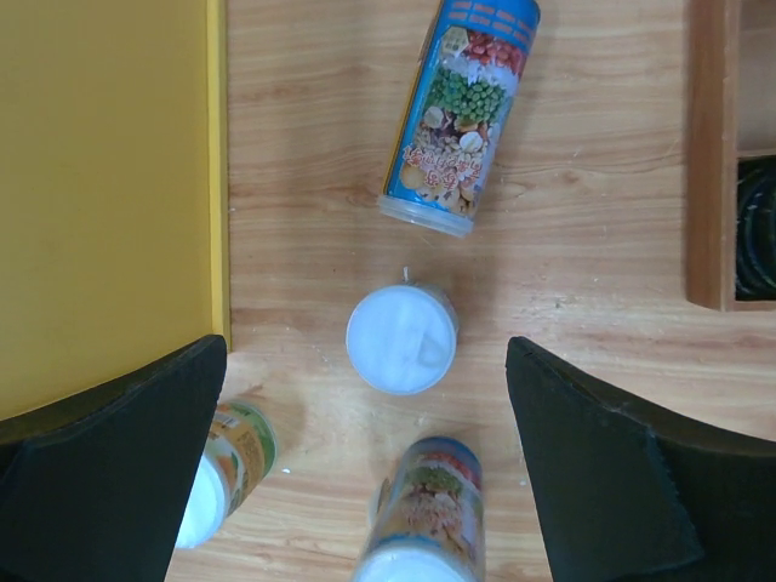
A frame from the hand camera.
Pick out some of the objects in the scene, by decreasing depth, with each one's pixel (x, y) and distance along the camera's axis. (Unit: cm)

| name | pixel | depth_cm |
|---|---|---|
| green snack canister | [240, 451] | 34.1 |
| white round lid container | [206, 508] | 30.7 |
| white round lid container | [400, 340] | 29.0 |
| blue snack canister | [468, 75] | 27.6 |
| yellow box | [114, 228] | 27.2 |
| black coiled cable | [755, 240] | 26.4 |
| brown wooden box | [732, 72] | 26.1 |

